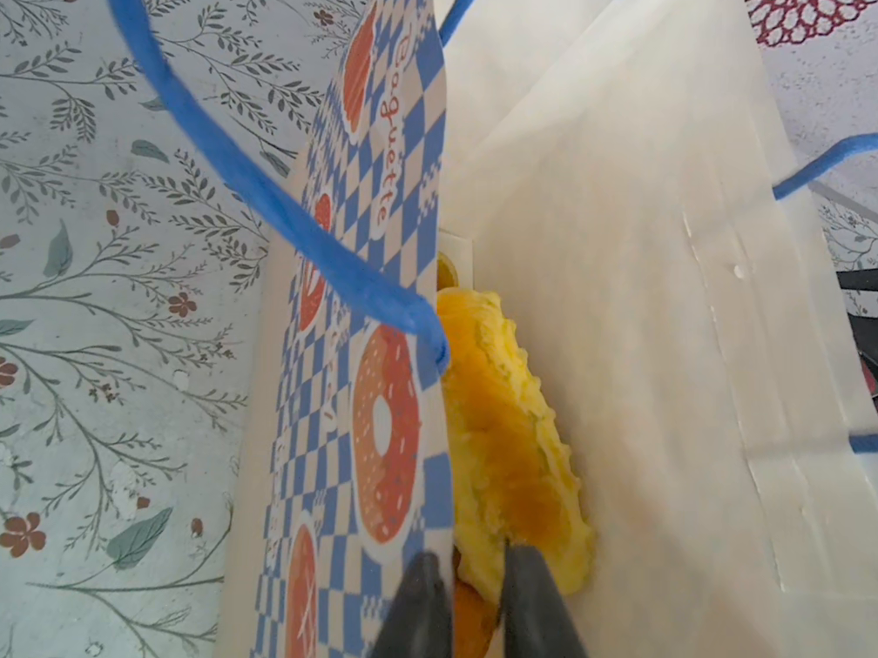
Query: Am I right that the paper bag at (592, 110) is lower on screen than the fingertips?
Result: No.
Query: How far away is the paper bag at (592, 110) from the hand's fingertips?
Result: The gap from the gripper tips to the paper bag at (592, 110) is around 23.8 centimetres.
